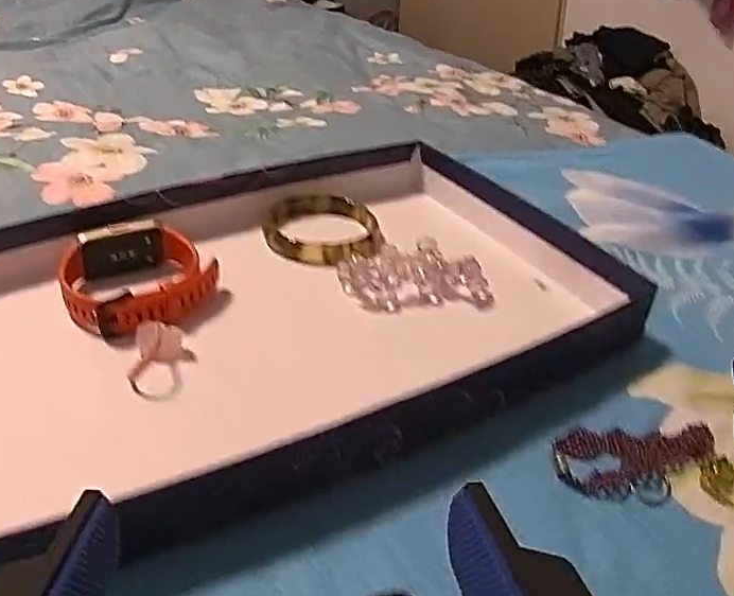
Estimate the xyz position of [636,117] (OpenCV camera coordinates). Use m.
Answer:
(0.699, -0.462, 1.533)

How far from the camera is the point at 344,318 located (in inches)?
11.42

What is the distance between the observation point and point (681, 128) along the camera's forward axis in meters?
1.55

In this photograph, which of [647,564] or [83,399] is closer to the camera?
[647,564]

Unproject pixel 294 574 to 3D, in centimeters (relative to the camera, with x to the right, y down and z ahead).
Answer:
(-2.0, 8.2, 18.1)

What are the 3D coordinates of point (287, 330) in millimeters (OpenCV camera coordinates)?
(-34, 14, 280)

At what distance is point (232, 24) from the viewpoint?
127.1 cm

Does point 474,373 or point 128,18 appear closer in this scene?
point 474,373

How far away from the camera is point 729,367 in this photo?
0.28 metres

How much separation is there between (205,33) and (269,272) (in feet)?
3.39

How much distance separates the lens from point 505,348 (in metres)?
0.28

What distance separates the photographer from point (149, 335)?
0.832ft

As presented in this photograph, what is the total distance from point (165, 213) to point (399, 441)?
7.21 inches

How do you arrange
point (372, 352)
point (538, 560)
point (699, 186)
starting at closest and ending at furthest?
point (538, 560) → point (372, 352) → point (699, 186)

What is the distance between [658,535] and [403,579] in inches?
3.67

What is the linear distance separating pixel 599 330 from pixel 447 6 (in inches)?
96.29

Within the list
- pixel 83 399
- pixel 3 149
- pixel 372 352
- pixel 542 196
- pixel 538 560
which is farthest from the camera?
pixel 3 149

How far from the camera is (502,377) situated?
23.2cm

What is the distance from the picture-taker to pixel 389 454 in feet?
0.71

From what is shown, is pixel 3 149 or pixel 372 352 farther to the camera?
pixel 3 149

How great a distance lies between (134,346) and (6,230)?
9.6 centimetres

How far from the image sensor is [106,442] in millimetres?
216

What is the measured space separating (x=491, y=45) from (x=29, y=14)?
1.59m
